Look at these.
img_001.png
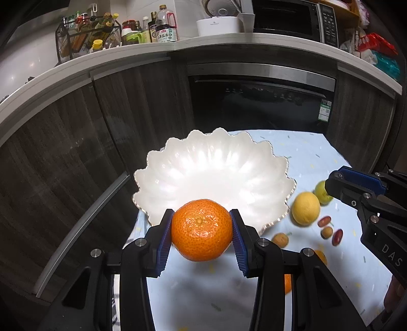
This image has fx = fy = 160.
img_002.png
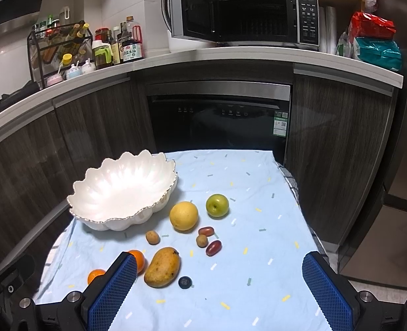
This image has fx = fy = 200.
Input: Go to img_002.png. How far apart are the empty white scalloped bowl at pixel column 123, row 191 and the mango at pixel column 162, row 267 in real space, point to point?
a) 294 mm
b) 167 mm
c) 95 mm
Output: a) 294 mm
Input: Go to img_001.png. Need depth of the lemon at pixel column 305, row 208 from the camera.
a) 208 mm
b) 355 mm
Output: a) 208 mm
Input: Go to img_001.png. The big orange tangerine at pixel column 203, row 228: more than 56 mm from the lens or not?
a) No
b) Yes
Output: b) Yes
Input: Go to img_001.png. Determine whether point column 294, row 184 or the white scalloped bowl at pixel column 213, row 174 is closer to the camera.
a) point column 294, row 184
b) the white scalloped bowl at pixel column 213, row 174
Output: a) point column 294, row 184
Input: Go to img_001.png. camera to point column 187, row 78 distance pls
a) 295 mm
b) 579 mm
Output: b) 579 mm
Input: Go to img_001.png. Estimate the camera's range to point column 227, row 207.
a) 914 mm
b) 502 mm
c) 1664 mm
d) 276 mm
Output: d) 276 mm
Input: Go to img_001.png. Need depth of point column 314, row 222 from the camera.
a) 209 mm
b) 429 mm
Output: a) 209 mm
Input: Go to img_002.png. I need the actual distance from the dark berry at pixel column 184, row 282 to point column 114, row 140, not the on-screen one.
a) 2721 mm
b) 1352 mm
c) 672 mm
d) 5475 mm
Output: c) 672 mm
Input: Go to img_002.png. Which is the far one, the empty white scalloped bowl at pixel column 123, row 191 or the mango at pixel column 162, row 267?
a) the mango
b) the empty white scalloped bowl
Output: b) the empty white scalloped bowl
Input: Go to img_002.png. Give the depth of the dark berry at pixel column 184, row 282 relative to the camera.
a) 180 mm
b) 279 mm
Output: b) 279 mm
